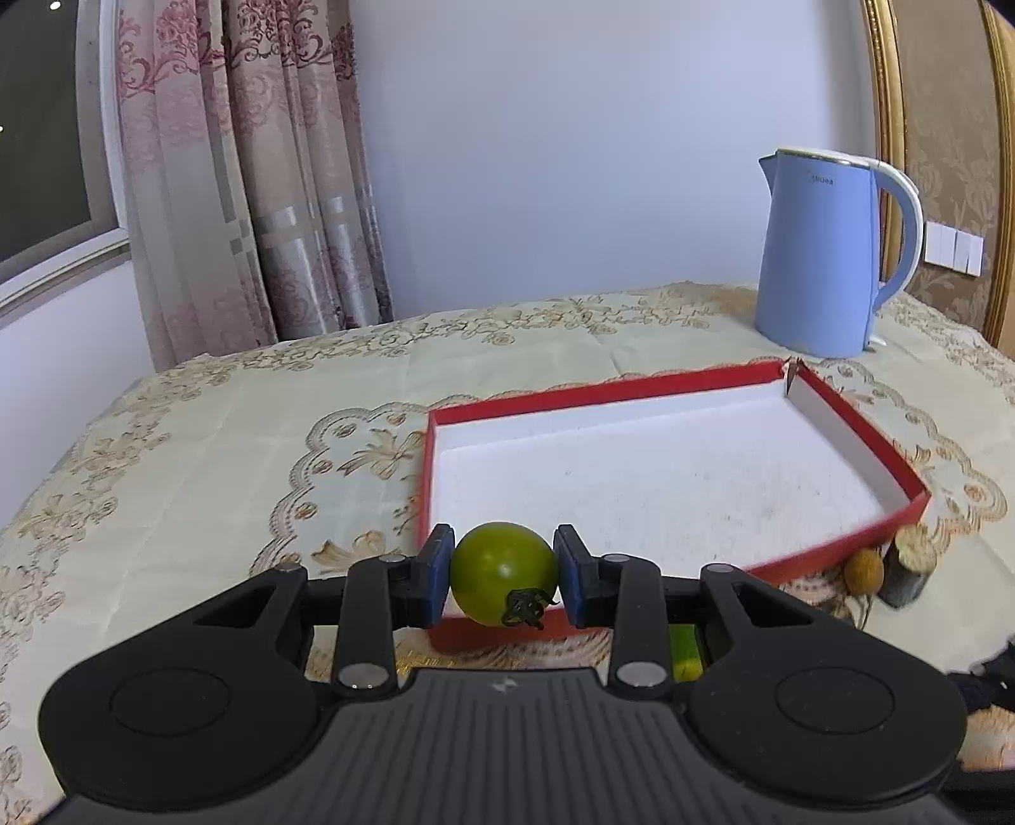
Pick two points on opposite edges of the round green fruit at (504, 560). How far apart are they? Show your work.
Actual size ~ 3.1 cm
Opposite edges: (501, 626), (506, 522)
Size in the image = sqrt((506 - 501)**2 + (626 - 522)**2) = 104 px
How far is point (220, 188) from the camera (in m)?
0.693
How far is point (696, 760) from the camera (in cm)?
4.3
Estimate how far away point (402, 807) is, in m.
0.038
